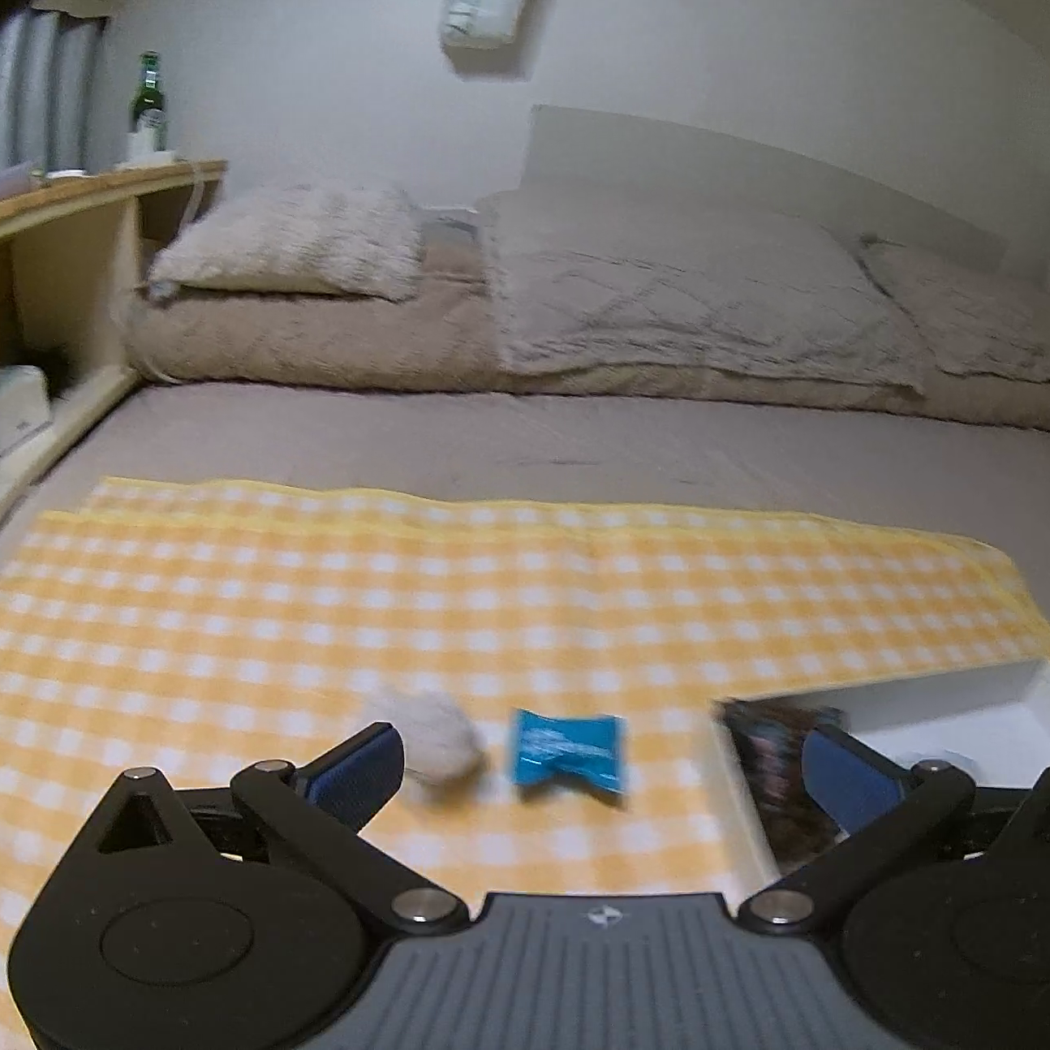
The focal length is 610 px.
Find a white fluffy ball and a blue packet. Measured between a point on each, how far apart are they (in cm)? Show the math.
White fluffy ball: pixel (435, 736), depth ≈ 30.3 cm
Blue packet: pixel (566, 750), depth ≈ 33.2 cm
Difference in the image plane ≈ 6.9 cm
Depth difference = 33.2 − 30.3 = 2.9 cm
Total distance = √(difference in the image plane² + depth difference²) = √(6.9² + 2.9²) = 7.5 cm
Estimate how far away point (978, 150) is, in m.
0.941
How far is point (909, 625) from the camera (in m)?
0.486
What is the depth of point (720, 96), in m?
0.850
